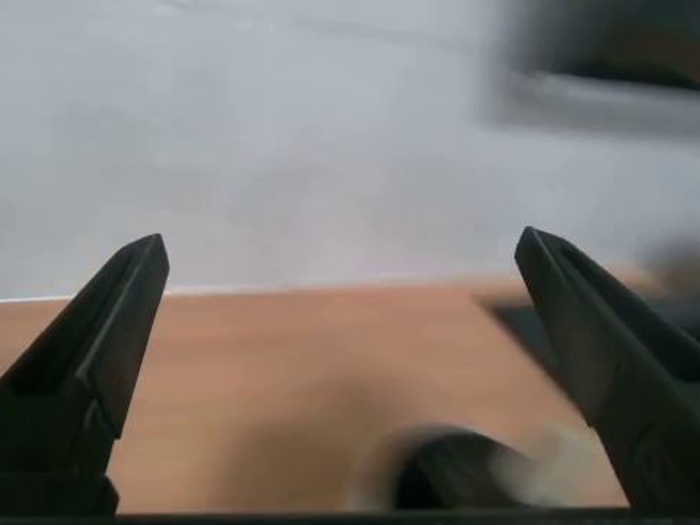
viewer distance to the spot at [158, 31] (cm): 51
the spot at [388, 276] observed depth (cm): 87
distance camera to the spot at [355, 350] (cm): 71
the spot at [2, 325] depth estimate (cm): 56
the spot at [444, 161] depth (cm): 75
